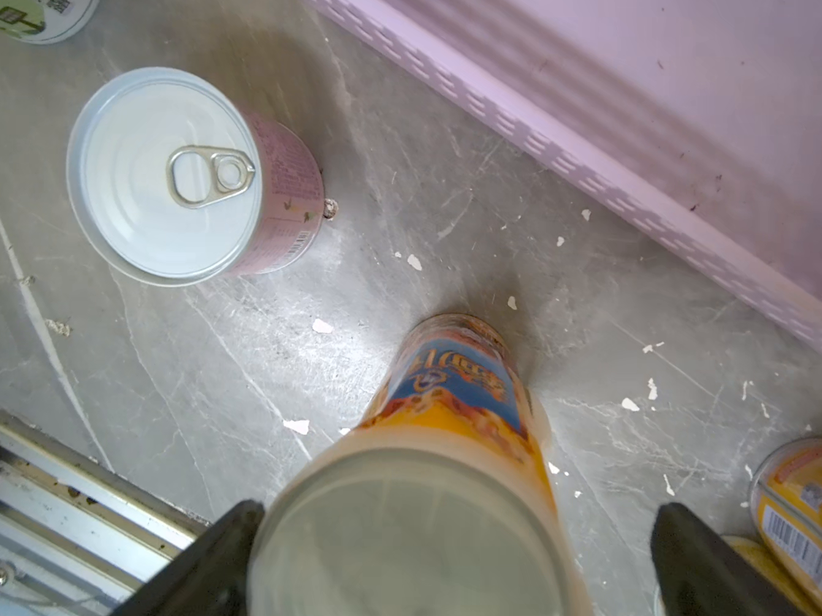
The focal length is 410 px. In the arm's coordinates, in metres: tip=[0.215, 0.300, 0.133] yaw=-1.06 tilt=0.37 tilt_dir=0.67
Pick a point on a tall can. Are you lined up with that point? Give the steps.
Tall can: pixel (193, 180)
Where the gripper would land: (454, 523)
Error right in the image ≈ -0.105 m
Error up in the image ≈ 0.083 m
Image right, in the arm's axes = (cos(yaw), sin(yaw)) = (cos(-1.06), sin(-1.06)) = (0.489, -0.872)
Image up, in the arm's axes = (-sin(yaw), cos(yaw)) = (0.872, 0.489)
Move = error right × image right + error up × image up = -0.105 × (0.489, -0.872) + 0.083 × (0.872, 0.489) = (0.021, 0.132) m
New position = tip + move = (0.215, 0.300) + (0.021, 0.132) = (0.236, 0.432) m
Length of the move = √(0.021² + 0.132²) = 0.134 m
Lined up (within 0.02 m)? 0.134 ≥ 0.02, so no
